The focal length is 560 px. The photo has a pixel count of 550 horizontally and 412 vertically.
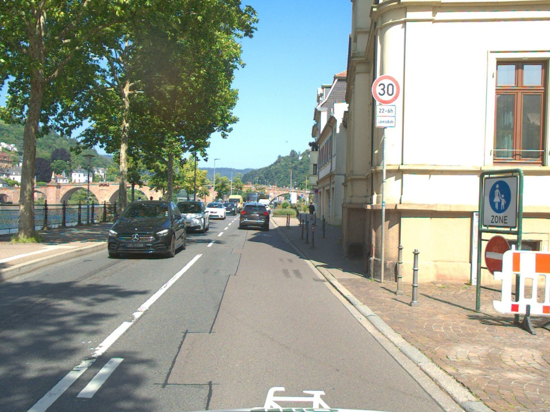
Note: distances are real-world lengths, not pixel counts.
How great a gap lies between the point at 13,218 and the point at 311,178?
165ft

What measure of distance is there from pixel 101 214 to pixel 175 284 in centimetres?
2555

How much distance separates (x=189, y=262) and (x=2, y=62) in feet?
22.4

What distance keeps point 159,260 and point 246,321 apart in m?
7.83

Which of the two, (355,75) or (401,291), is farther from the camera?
(355,75)

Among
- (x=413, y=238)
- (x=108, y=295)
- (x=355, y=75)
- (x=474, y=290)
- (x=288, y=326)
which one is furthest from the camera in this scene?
(x=355, y=75)

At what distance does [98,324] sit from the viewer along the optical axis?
274 inches

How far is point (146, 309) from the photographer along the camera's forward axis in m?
7.91

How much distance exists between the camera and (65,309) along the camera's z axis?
26.6 ft

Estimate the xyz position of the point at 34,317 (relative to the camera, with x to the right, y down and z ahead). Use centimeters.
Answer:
(-327, 145, 751)

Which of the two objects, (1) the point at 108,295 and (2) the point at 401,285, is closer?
(1) the point at 108,295

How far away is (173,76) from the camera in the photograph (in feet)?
71.0

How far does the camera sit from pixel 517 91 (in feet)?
38.5

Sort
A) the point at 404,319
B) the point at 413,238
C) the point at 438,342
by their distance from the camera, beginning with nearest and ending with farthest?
1. the point at 438,342
2. the point at 404,319
3. the point at 413,238

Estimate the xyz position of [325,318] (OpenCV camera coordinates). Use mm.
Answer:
(722, 1529, 7911)

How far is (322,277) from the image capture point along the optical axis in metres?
13.0

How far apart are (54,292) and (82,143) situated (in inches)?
1075

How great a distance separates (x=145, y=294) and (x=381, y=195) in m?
5.57

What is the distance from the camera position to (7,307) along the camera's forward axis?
828 centimetres

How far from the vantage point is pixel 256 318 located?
25.0 ft

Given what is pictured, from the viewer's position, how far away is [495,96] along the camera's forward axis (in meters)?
11.7

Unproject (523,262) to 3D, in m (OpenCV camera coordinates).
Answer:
(3.40, 0.74, 7.67)

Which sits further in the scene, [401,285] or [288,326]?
[401,285]
